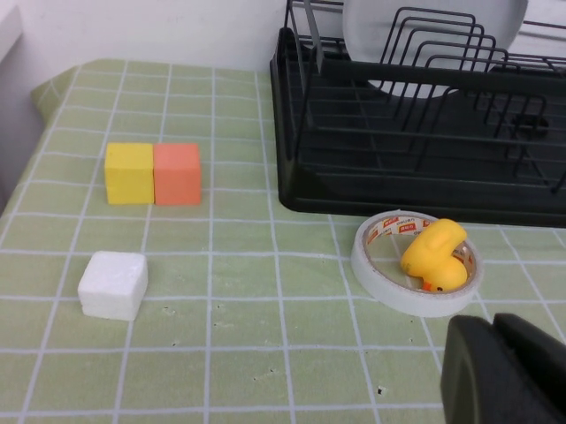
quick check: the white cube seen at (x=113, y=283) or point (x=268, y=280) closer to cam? white cube seen at (x=113, y=283)
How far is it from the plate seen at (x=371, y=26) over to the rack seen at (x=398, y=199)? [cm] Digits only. 25.2
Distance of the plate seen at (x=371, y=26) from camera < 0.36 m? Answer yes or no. No
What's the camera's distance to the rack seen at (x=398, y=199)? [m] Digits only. 0.464
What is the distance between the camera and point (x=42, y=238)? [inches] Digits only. 16.1
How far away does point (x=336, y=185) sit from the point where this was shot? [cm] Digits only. 46.0
